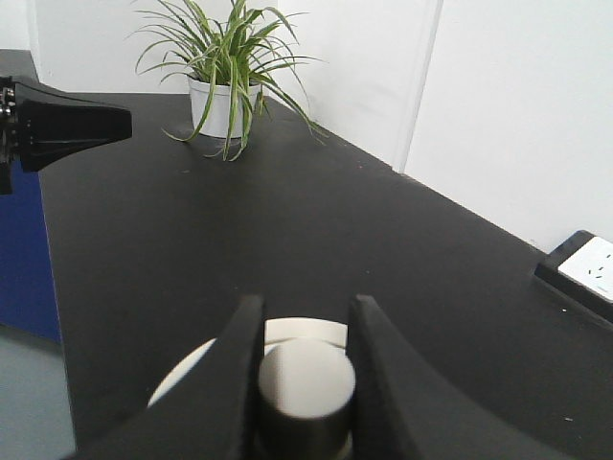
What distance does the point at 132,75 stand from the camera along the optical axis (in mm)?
1389

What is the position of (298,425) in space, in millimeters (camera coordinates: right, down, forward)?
(-1, 40, 91)

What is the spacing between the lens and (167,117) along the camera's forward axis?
125.1 cm

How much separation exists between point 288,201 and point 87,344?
1.506 ft

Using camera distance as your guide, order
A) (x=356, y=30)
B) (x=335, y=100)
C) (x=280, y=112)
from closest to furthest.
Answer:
(x=356, y=30), (x=335, y=100), (x=280, y=112)

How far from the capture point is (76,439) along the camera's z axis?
39.1 cm

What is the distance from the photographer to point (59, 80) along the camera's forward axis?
1.313 m

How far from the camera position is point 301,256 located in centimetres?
70.1

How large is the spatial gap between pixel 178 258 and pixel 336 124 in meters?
0.794

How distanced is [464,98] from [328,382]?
0.926 metres

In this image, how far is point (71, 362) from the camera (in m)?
0.464

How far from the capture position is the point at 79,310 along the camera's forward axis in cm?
53.4

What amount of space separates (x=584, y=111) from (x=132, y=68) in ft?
3.837

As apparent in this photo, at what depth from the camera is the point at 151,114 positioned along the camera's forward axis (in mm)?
1251

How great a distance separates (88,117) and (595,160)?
715 millimetres

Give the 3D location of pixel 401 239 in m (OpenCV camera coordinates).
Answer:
(0.164, 0.037, 0.793)

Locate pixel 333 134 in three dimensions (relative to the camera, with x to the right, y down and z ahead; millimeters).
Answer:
(82, -232, 1319)

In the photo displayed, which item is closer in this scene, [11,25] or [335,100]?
[335,100]

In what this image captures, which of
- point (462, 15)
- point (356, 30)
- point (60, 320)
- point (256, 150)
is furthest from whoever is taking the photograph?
point (356, 30)

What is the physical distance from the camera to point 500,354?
21.93 inches

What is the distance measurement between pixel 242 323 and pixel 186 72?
1.466 metres

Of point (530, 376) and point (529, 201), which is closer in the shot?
point (530, 376)

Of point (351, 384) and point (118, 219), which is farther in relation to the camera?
point (118, 219)
